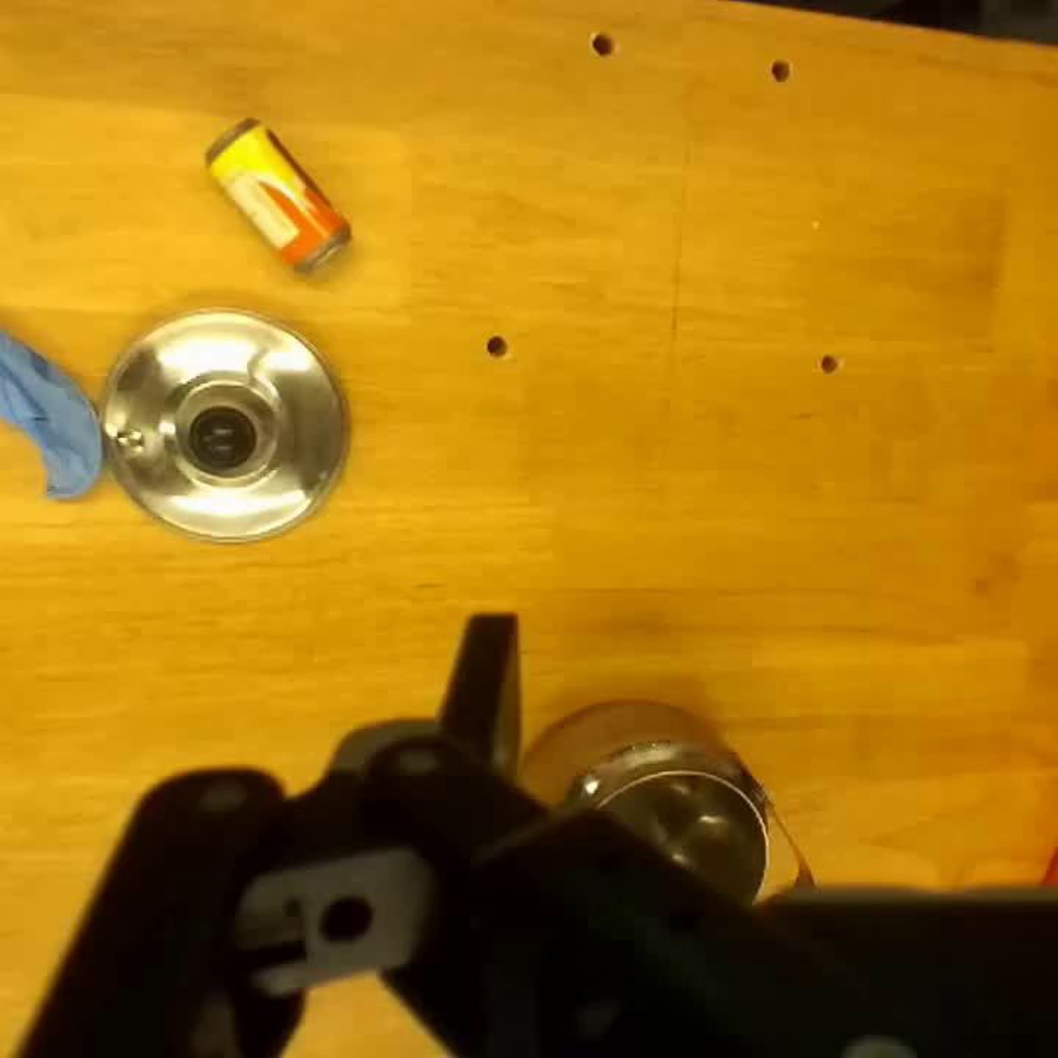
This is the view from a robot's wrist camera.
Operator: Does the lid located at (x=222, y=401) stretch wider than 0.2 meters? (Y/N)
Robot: N
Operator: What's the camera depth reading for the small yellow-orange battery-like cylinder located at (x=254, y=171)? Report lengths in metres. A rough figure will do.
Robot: 0.40
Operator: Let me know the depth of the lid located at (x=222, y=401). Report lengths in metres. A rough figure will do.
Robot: 0.42
